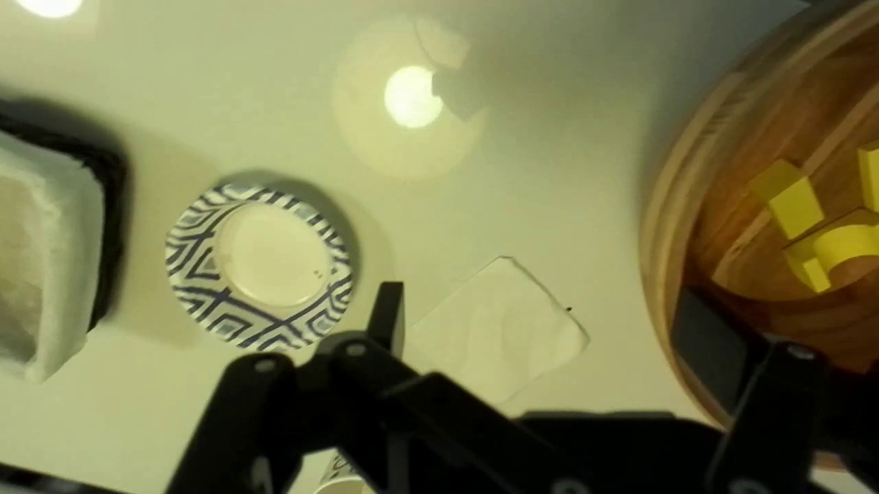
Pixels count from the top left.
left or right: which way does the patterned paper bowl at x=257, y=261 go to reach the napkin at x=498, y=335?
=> right
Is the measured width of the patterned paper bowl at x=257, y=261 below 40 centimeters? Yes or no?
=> Yes.
